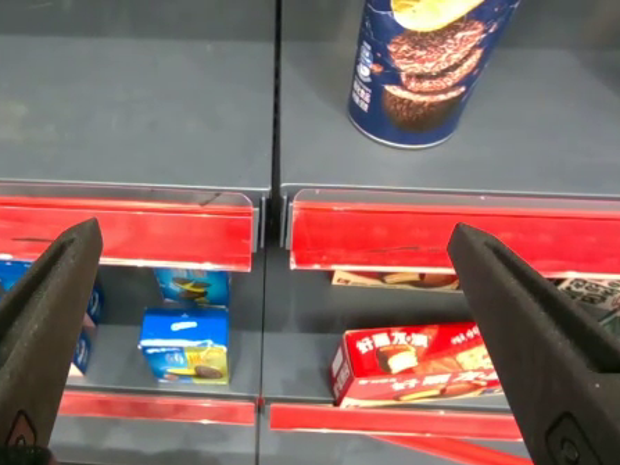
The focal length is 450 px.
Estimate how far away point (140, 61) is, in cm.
31.6
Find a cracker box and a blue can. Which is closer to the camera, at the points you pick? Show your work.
Cracker box: pixel (407, 362), depth: about 50.1 cm
Blue can: pixel (429, 39), depth: about 21.2 cm
Depths: 21.2 < 50.1
Closer: blue can
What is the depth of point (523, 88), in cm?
29.4
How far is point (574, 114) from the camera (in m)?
0.28
